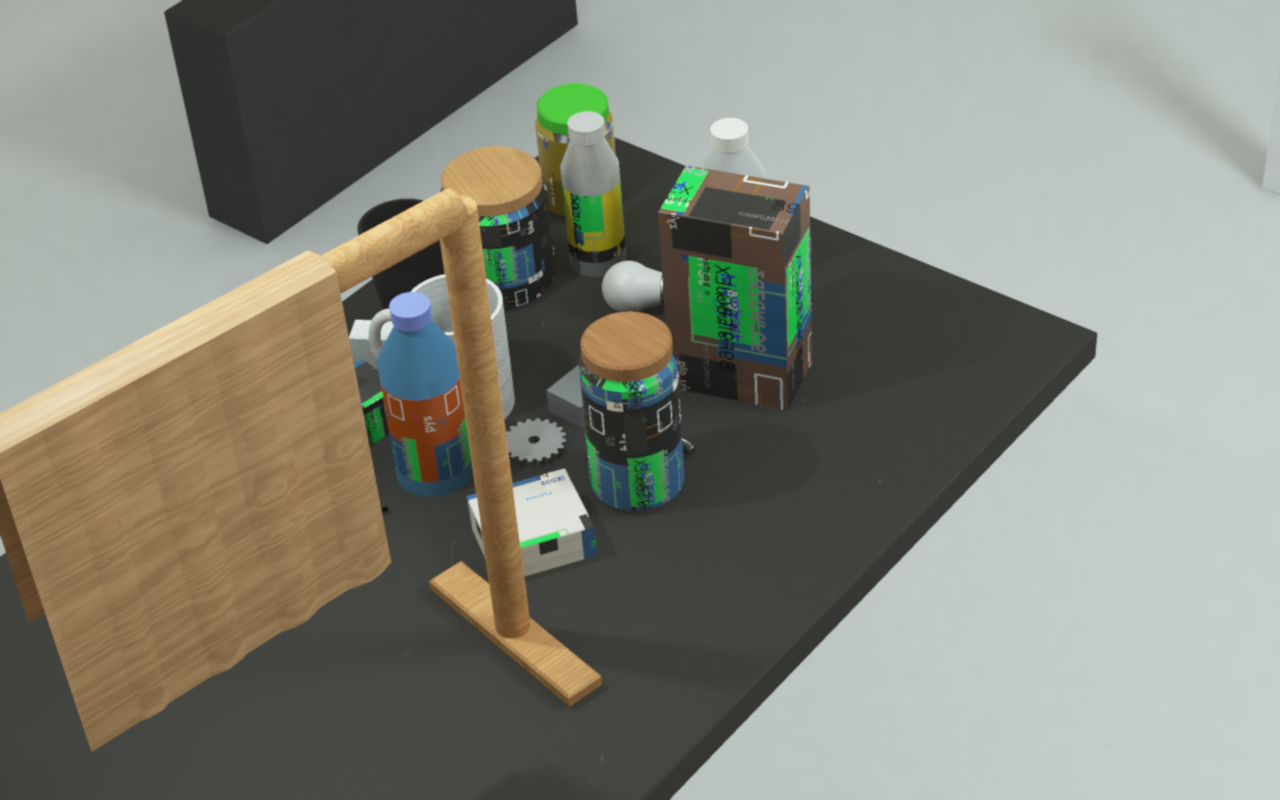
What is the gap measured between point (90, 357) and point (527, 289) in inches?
51.58

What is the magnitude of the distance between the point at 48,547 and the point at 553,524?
19.15 inches

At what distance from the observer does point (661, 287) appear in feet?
6.36

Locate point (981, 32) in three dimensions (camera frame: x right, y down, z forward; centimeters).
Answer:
(51.9, -55.9, 358.2)

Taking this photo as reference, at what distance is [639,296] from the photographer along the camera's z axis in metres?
1.94

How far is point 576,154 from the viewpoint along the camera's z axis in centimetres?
193.4

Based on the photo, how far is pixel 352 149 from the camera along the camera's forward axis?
10.961 feet

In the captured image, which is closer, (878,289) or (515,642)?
(515,642)

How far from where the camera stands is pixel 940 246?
3185 millimetres

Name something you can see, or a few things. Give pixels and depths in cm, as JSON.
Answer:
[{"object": "bottle", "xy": [592, 198], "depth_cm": 194.9}, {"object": "jar", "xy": [631, 411], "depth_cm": 170.9}]

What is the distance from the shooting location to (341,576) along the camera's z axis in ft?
4.93

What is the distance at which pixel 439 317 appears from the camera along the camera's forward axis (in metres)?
1.87

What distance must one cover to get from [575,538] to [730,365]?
212 mm

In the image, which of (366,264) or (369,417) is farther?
(369,417)

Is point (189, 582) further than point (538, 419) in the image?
No

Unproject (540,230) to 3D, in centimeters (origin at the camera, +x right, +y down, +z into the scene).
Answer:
(-8.2, -14.0, 194.2)

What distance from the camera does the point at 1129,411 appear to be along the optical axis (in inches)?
114.56

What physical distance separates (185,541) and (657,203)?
78.4 centimetres
